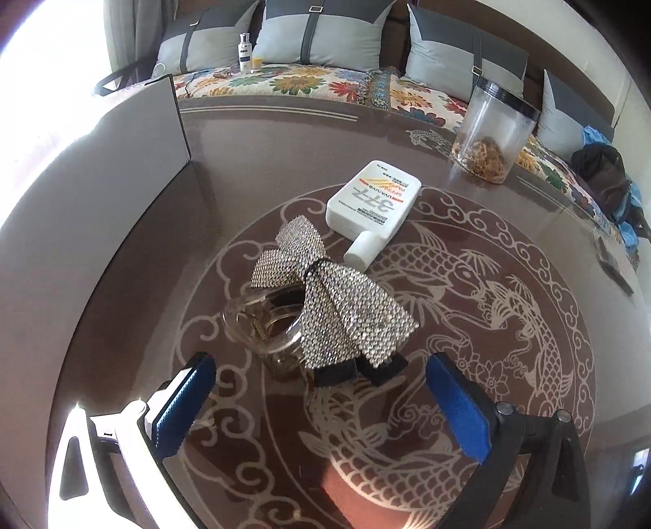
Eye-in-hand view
I want to know how far pixel 239,383 is from the camera. Measure in inches. -> approx. 4.6 inches
What is the direct line distance between pixel 301,103 and pixel 388,306 in inches? -> approx. 14.0 inches
How far into the scene is pixel 316,68, counting from the camera in inches? -> approx. 26.9 inches
